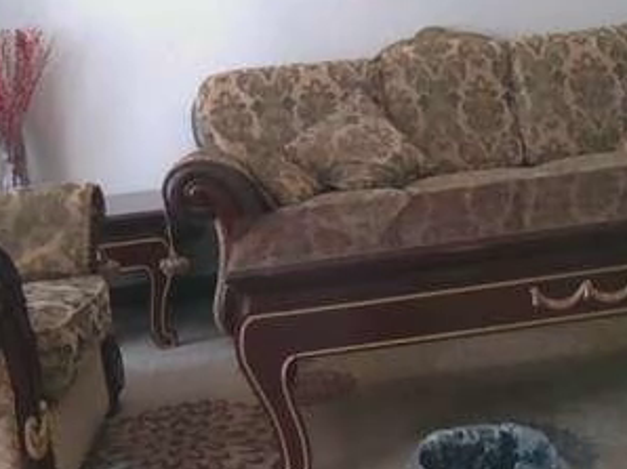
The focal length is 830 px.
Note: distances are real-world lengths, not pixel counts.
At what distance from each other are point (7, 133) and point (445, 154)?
5.929ft

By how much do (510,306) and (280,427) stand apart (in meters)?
0.542

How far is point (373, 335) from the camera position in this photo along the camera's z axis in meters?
1.710

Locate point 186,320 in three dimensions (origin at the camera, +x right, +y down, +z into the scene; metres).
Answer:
(-0.520, 0.357, 3.372)

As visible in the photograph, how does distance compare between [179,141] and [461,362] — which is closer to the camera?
[461,362]

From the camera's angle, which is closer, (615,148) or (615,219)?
(615,219)

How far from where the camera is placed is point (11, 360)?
4.943 feet

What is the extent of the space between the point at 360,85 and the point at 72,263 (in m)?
1.641

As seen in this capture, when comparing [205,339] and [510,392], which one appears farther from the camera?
[205,339]

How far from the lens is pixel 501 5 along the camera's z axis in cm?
370.4

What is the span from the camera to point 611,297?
1.743 m

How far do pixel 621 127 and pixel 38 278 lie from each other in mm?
2414

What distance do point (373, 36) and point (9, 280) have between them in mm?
2516

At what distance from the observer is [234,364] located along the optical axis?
2.658m

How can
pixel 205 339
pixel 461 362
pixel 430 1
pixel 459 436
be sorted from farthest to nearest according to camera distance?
pixel 430 1, pixel 205 339, pixel 461 362, pixel 459 436

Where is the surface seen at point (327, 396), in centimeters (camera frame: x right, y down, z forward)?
(3.9, 46.1, 233.2)

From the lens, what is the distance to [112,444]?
7.061 feet

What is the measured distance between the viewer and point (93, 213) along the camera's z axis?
7.374 ft

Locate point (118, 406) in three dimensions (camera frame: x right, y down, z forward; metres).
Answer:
(-0.578, 0.515, 2.425)

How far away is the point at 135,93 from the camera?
364.3cm

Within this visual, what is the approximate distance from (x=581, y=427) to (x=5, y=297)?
1.316m

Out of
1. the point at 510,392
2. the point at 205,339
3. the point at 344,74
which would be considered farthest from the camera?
the point at 344,74

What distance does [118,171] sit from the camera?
368.0 cm
